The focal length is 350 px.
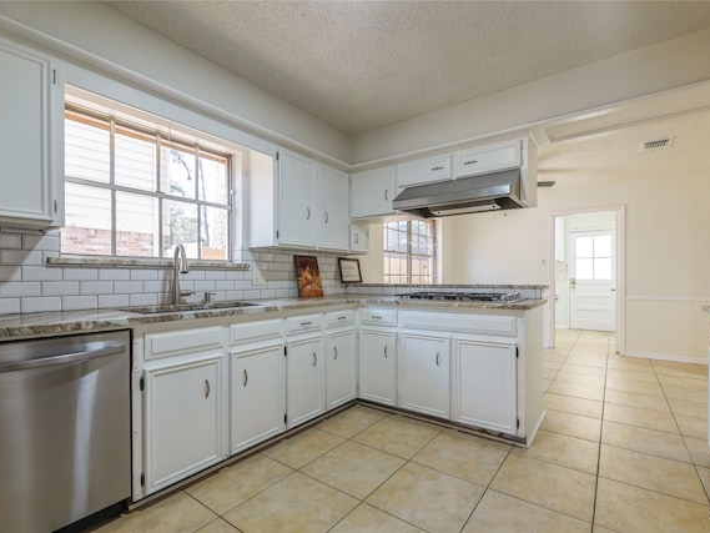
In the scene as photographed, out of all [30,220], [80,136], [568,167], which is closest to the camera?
[30,220]

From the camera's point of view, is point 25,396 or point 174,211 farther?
point 174,211

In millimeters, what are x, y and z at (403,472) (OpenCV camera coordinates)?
(279, 1163, 1971)

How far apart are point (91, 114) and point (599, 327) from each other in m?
7.97

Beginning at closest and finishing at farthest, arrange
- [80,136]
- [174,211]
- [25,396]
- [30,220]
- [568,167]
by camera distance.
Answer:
[25,396]
[30,220]
[80,136]
[174,211]
[568,167]

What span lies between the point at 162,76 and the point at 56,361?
173 cm

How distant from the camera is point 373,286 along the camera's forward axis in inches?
140

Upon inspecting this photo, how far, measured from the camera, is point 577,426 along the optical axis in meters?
2.50

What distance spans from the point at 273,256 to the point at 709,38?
10.7 ft

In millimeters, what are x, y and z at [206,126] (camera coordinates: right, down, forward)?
(-997, -944, 2406)

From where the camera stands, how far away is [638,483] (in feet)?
5.94

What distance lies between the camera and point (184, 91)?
232 cm

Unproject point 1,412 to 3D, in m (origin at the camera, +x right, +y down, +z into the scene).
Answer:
(-1.28, 0.53, 1.33)

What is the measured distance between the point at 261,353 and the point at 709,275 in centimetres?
551

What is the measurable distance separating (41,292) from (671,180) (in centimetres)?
650

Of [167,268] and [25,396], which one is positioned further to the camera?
[167,268]

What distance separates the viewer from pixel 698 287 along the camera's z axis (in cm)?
435

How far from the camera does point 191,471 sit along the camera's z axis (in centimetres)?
188

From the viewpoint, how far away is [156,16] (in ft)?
6.72

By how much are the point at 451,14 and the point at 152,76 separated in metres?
1.80

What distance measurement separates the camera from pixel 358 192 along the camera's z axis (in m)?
3.50

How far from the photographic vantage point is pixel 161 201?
247 cm

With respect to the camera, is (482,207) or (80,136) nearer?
(80,136)
